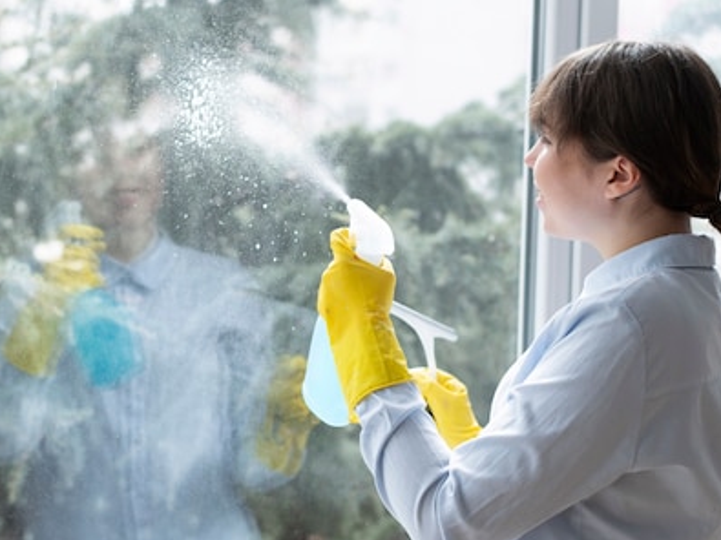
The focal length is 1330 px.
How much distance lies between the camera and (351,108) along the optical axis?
1677mm

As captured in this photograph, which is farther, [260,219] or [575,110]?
[260,219]

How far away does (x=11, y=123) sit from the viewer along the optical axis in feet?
4.63

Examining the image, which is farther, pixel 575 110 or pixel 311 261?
pixel 311 261

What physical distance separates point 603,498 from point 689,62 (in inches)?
15.5

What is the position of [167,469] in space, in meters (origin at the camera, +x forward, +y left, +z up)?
(1.52, 0.22, -0.23)

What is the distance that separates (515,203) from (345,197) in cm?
32

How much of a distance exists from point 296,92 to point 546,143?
0.45 meters

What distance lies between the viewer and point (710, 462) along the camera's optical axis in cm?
118

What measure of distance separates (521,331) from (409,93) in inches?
14.9

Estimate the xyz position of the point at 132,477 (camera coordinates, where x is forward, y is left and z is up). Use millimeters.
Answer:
(1496, 260, -236)

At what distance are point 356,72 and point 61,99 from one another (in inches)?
16.0

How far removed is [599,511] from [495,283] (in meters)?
0.70

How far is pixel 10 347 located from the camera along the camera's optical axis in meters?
1.41

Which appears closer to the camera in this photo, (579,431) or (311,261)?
(579,431)

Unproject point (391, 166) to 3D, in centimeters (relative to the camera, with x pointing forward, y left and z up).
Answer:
(172, -4, 13)

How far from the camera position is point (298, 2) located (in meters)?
1.61

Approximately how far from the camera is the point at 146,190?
1501mm

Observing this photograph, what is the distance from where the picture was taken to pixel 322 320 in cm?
140

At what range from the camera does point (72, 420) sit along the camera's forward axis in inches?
57.2

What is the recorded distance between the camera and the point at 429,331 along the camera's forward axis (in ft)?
5.19
